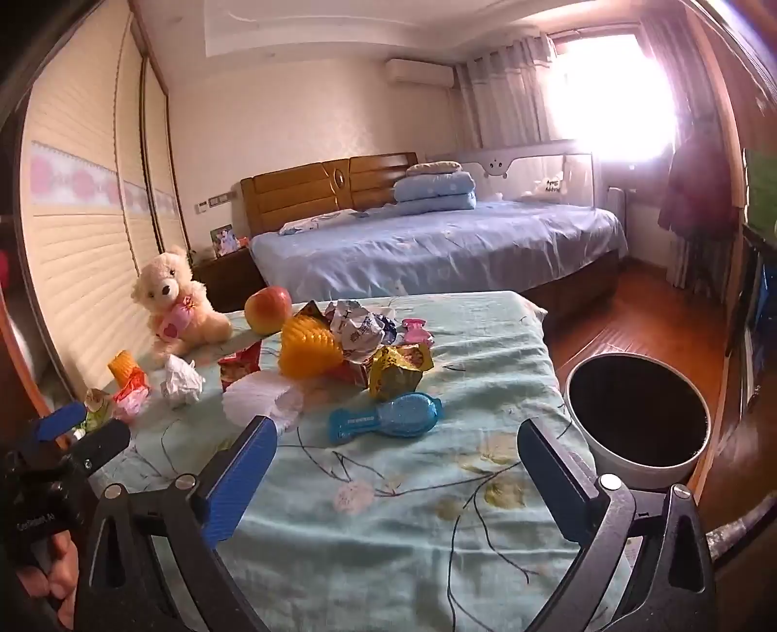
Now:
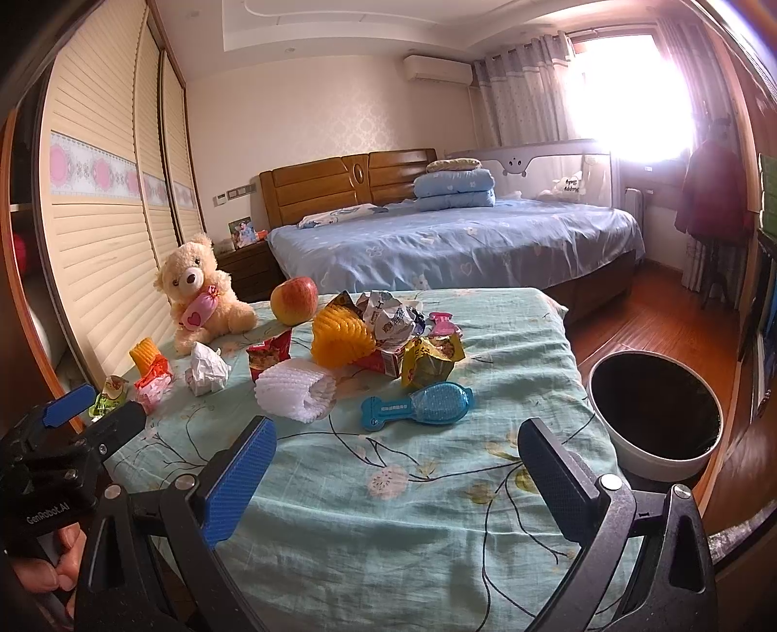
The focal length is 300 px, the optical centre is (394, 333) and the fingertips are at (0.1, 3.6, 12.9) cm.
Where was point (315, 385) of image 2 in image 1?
[282, 397]
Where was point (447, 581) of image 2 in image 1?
[412, 600]
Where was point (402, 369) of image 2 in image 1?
[371, 379]
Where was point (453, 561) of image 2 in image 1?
[418, 579]
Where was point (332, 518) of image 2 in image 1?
[297, 534]
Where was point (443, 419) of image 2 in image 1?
[411, 431]
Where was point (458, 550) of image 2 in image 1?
[423, 568]
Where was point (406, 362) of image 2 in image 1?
[374, 373]
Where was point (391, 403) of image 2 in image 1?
[358, 415]
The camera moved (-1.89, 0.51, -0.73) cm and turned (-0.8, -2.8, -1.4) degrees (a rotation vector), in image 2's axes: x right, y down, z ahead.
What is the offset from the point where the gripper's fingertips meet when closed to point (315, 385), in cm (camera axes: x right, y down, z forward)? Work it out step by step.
Same point in image 1: (282, 397)
Lens distortion: too large to triangulate
Depth ≈ 27.9 cm
Right of the camera ≈ -7.6 cm
Down from the camera ≈ 5.0 cm
From the fingertips = (right, down, depth) - fingertips = (-7.6, 5.0, 27.9) - (0.1, 3.6, 12.9) = (-7.7, 1.4, 15.0) cm
Between the fingers? no
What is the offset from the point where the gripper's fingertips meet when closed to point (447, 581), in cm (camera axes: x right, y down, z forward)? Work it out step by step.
Same point in image 1: (412, 600)
Lens distortion: too large to triangulate
Depth ≈ 12.9 cm
Right of the camera ≈ 3.1 cm
Down from the camera ≈ 14.5 cm
From the fingertips = (right, down, depth) - fingertips = (3.1, 14.5, 12.9) - (0.1, 3.6, 12.9) = (3.0, 10.9, 0.0) cm
Between the fingers? no
